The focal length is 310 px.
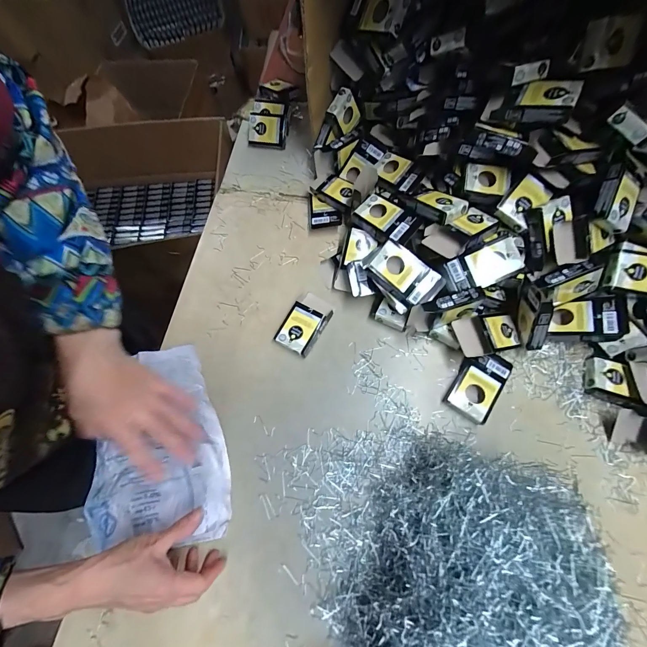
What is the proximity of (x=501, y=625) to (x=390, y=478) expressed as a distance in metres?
0.173

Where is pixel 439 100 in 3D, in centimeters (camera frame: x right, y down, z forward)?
(16.0, -30.7, 42.9)

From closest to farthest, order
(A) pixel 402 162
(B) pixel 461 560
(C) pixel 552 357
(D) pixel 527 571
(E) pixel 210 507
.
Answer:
(D) pixel 527 571 → (B) pixel 461 560 → (E) pixel 210 507 → (C) pixel 552 357 → (A) pixel 402 162

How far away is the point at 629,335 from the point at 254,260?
0.564 meters

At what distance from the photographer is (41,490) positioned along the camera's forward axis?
1.636 ft

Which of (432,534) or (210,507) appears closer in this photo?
(432,534)

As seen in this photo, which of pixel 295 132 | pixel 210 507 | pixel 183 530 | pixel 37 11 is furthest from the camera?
pixel 37 11

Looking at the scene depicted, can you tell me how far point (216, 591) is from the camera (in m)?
0.381

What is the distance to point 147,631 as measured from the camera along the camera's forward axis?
375 mm

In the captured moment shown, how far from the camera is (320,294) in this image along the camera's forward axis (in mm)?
514

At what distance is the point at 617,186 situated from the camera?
1.255 ft

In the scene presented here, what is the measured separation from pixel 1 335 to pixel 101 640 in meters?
0.396

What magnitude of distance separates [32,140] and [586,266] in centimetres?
61.3

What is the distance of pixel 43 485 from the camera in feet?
1.631

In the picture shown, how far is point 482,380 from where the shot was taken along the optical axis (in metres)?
0.435

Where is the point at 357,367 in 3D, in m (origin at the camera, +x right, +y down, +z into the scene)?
(0.051, 0.067, 0.472)

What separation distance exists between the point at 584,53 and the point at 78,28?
1.643 m

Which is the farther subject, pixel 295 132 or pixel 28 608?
pixel 295 132

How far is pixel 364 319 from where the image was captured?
1.625ft

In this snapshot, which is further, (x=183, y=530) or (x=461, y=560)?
(x=183, y=530)

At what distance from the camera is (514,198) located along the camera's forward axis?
43.4cm

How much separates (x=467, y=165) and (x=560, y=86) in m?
0.124

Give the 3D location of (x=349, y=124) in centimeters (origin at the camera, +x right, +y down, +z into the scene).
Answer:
(4.5, -34.7, 54.4)
